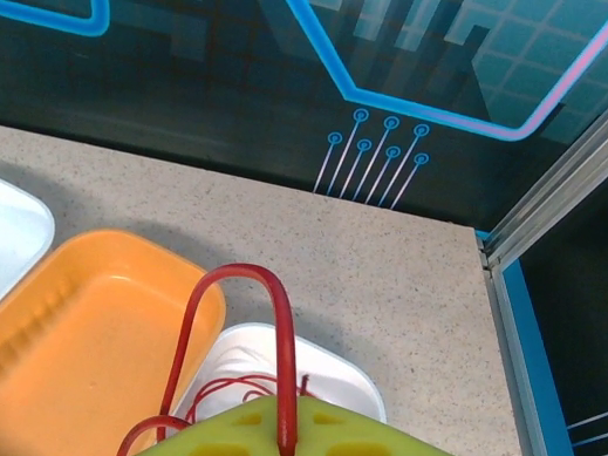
1. Point (471, 283) is how far from the camera?
0.583 metres
2. Does point (456, 263) lie farther from the camera than point (255, 403)?
Yes
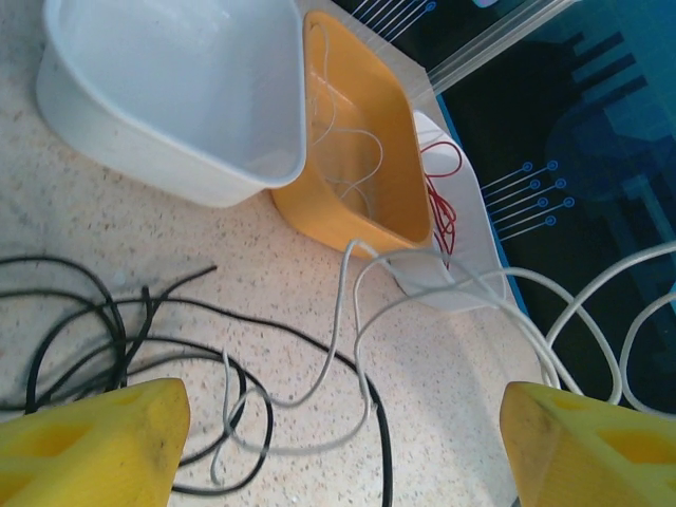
3. Point (17, 202) is how far from the camera?
0.208 metres
4. Does point (207, 173) lie farther from the camera than point (367, 75)?
No
